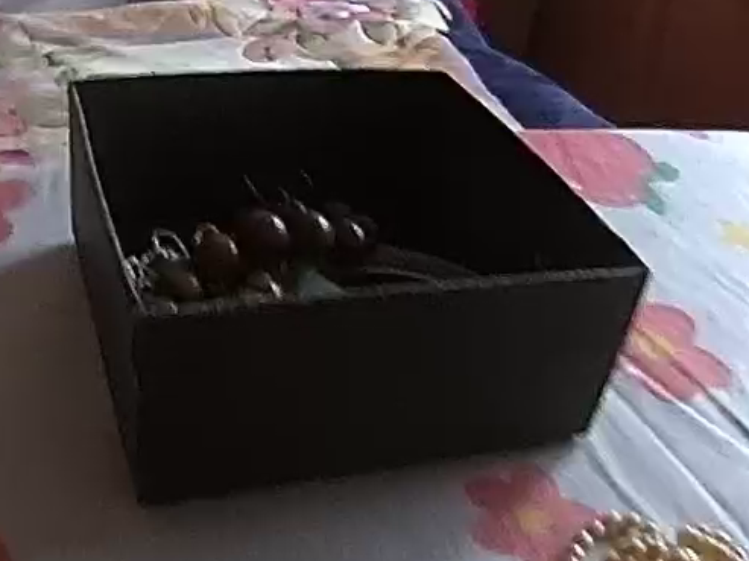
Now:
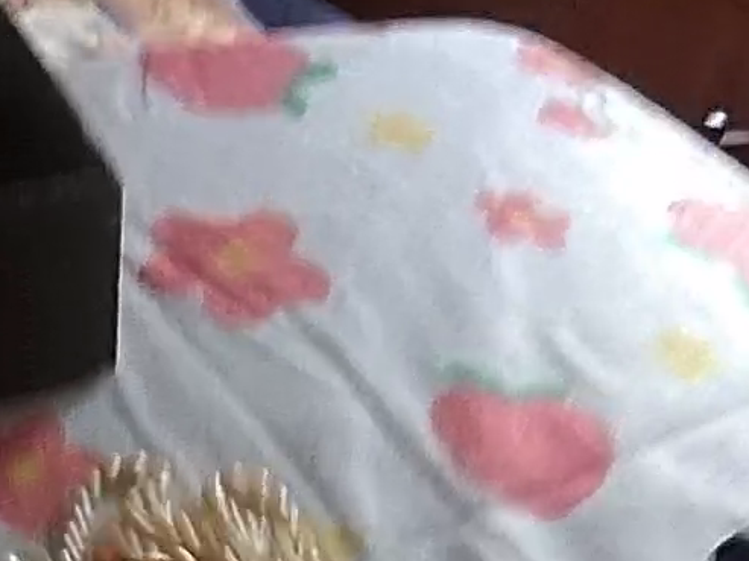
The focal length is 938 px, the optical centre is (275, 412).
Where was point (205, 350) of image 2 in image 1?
[651, 424]
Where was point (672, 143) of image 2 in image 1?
out of view
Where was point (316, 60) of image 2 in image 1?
[658, 159]
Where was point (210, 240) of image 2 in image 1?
hidden
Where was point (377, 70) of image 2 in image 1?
[710, 174]
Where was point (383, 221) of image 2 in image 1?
out of view
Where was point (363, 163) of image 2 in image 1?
[727, 263]
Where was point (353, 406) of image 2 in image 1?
out of view
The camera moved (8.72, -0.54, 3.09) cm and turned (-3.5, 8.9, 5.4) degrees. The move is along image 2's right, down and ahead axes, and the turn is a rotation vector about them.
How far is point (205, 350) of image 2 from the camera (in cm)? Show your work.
Same point in image 1: (651, 424)
Lens distortion: too large to triangulate
Depth by eye ≈ 24.4 cm
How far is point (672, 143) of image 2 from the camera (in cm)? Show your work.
Same point in image 1: out of view, so can't triangulate
Depth by eye ≈ 38.9 cm
